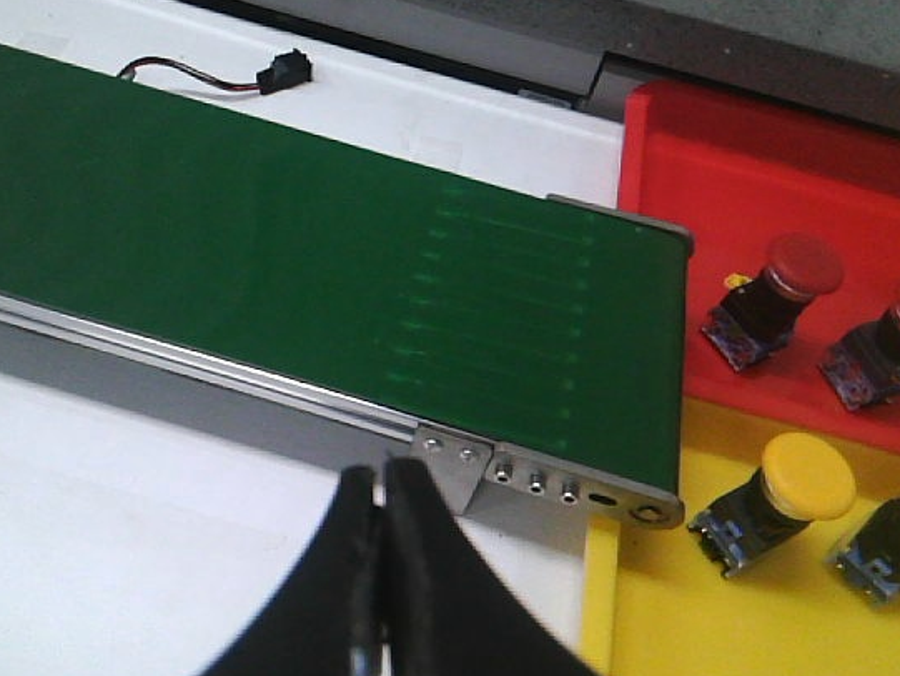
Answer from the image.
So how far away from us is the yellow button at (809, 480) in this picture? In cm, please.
Roughly 33.6 centimeters.
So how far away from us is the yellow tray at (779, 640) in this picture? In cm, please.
Roughly 37.2 centimeters.
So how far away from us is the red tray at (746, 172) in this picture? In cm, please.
Roughly 56.2 centimeters.
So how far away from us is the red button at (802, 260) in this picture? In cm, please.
Roughly 41.0 centimeters.
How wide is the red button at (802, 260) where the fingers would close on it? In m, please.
Around 0.035 meters across.
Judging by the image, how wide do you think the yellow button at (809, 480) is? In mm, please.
Around 35 millimeters, I'd say.
